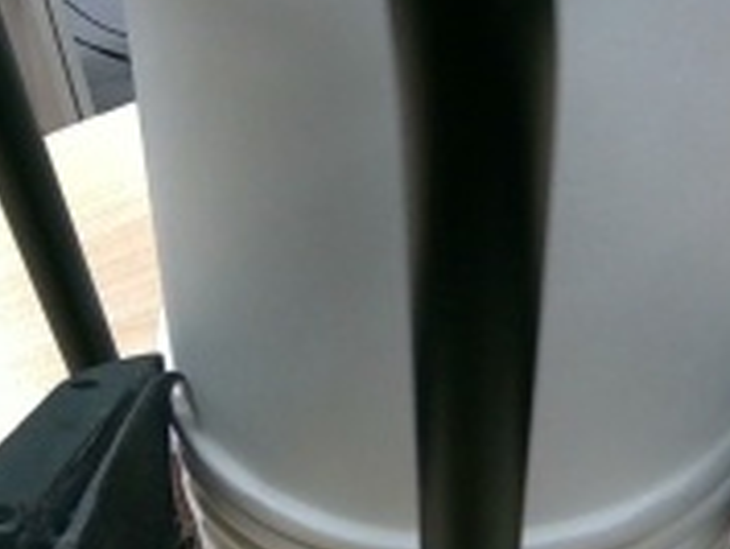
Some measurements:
Operator: From where this photo was taken, how far away is the point at (162, 447) in millimeters?
Robot: 86
Operator: Tell me how far into the scene the point at (171, 146) sits, measured from the camera. Answer in millimeters.
Robot: 67
Operator: Roughly how far is the point at (241, 344) from the point at (162, 447) in the actual scene in millimeters?
Robot: 21
Operator: Depth reading at the point at (670, 340) in millimeters?
Robot: 67
Operator: Tell me the distance from the viewpoint to the point at (587, 390). Answer in millimeters.
Robot: 66
Operator: What's the straight distance from the point at (670, 340) over to the point at (171, 146) in millimeters?
Robot: 40
Operator: Camera-to-point at (179, 97) range in millimeters?
Robot: 63
